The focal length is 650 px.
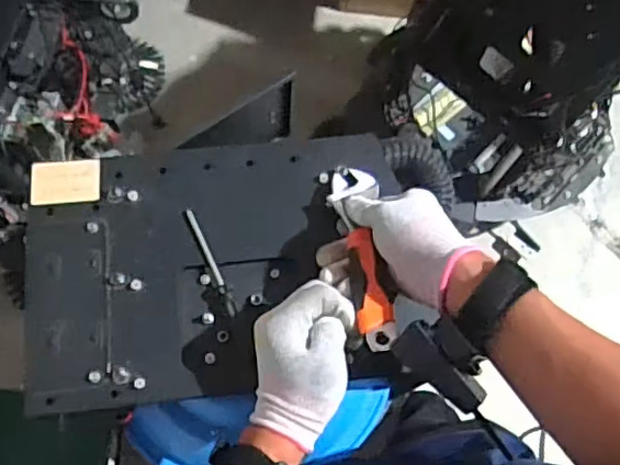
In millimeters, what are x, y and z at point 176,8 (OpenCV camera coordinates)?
(-339, -568, 1642)

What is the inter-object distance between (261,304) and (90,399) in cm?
15.9

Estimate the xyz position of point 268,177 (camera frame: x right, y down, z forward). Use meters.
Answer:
(-0.038, -0.051, 0.596)

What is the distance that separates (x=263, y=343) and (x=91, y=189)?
0.225 meters

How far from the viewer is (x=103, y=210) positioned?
57.5 centimetres

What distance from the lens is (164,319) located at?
0.552 metres

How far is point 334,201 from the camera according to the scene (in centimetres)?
56.8

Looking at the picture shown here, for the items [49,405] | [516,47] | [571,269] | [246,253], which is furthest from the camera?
[571,269]

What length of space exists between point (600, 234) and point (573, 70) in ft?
2.253

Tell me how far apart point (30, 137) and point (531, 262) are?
1094mm

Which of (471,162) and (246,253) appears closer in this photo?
(246,253)

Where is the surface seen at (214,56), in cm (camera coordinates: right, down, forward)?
(-24.2, -44.5, 164.1)

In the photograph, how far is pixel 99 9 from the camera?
4.687 ft

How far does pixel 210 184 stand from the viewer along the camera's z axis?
0.590 meters

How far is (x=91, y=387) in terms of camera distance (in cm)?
52.4

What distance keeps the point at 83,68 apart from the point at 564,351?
1164mm

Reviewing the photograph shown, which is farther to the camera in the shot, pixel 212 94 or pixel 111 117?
pixel 212 94

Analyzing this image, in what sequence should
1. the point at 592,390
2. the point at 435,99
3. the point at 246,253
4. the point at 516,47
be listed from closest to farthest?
the point at 592,390 < the point at 246,253 < the point at 516,47 < the point at 435,99

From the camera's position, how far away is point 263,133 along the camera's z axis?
3.295ft

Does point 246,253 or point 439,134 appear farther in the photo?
point 439,134

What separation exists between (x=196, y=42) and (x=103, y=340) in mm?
1231

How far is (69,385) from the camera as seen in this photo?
52.4 centimetres

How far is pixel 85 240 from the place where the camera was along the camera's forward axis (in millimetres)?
564
